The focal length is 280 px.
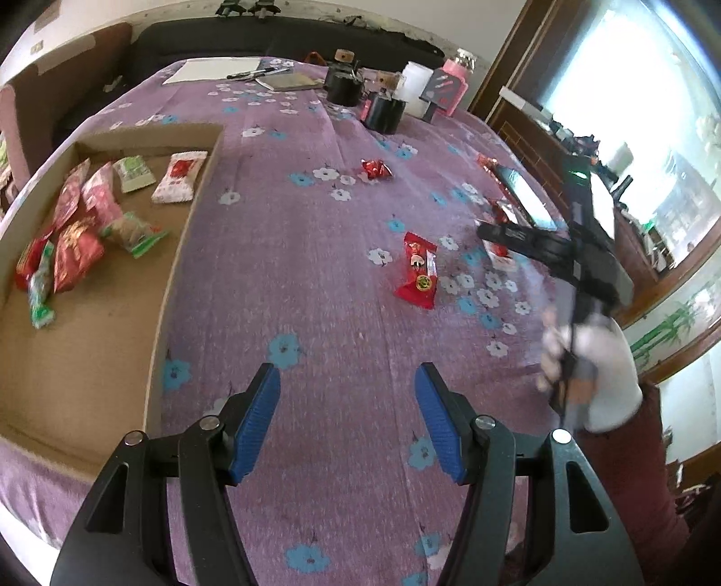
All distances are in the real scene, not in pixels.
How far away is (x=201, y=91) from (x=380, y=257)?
17.15 inches

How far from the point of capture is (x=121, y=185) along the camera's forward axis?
17.9 cm

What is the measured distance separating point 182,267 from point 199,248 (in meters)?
0.021

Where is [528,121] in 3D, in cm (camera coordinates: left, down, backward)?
(-86.1, -82.3, -91.7)

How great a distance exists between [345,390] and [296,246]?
11.4 centimetres

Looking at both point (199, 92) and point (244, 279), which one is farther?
point (199, 92)

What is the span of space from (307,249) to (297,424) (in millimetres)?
128

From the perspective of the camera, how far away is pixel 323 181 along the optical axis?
0.861ft

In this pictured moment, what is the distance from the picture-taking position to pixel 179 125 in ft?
0.668

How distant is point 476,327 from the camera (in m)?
0.220

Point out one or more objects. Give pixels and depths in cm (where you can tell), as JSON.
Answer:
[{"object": "red packet", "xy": [416, 270], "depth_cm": 22.4}, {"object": "cardboard tray", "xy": [175, 252]}]

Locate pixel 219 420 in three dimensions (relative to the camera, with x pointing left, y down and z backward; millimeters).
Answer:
(39, 39, -73)

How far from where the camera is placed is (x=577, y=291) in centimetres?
16.4

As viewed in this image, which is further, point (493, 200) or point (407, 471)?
point (493, 200)

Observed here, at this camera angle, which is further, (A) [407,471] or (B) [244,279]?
(B) [244,279]

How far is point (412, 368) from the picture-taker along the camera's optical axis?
183 millimetres

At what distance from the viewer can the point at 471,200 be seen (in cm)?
33.4

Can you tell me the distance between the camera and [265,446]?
13.2 centimetres
